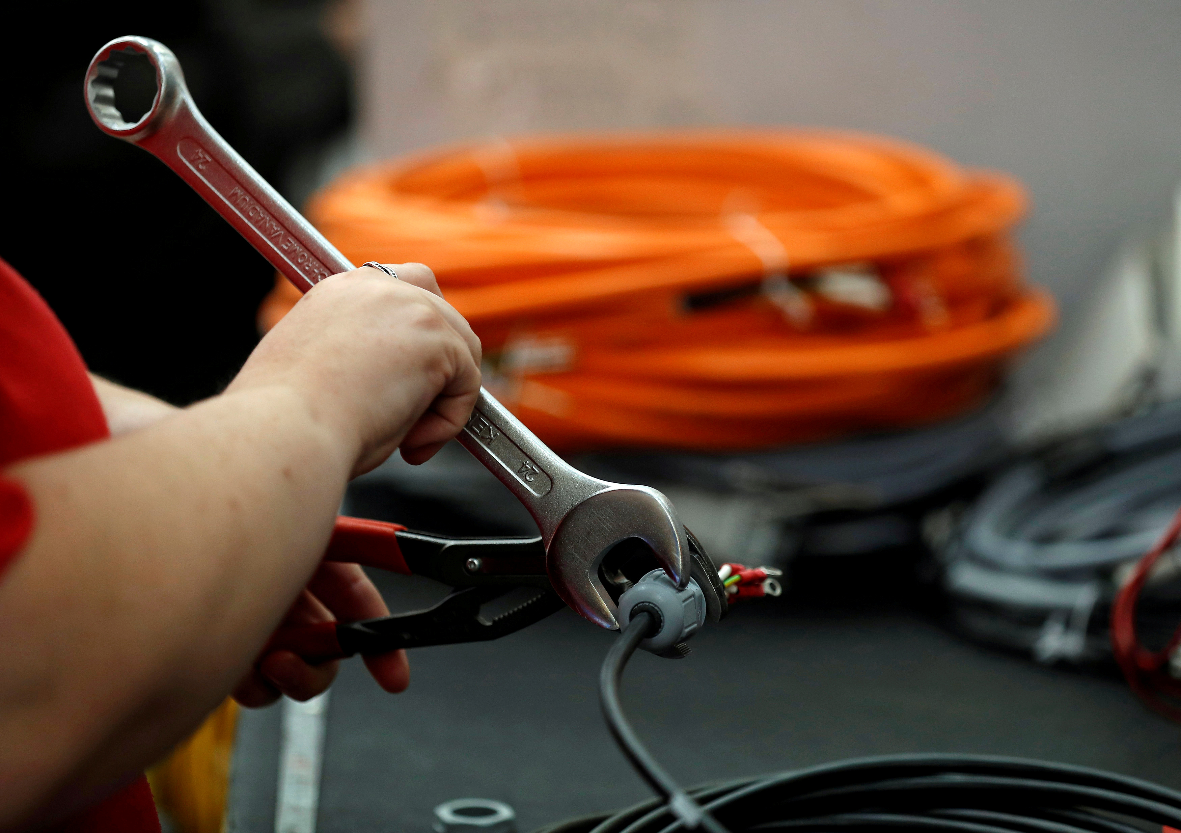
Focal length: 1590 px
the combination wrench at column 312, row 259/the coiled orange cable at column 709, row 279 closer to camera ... the combination wrench
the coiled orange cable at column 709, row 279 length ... 50.0 centimeters
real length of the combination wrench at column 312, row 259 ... 25.5 centimeters
